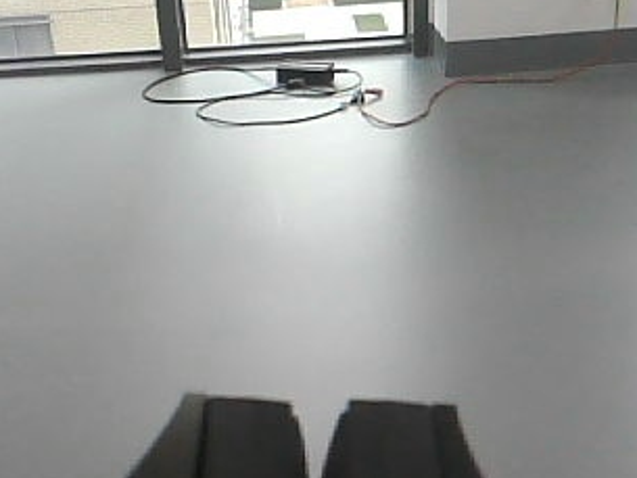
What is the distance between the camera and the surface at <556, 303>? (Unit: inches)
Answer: 74.1 in
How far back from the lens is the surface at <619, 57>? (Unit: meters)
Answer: 3.142 m
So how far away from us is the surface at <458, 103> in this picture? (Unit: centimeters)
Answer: 290.5 cm
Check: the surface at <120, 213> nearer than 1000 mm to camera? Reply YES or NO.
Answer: NO
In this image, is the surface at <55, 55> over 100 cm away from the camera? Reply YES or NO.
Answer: YES
